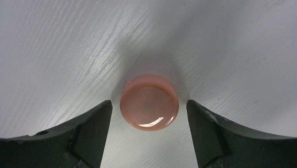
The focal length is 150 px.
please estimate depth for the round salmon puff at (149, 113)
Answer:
5.5 in.
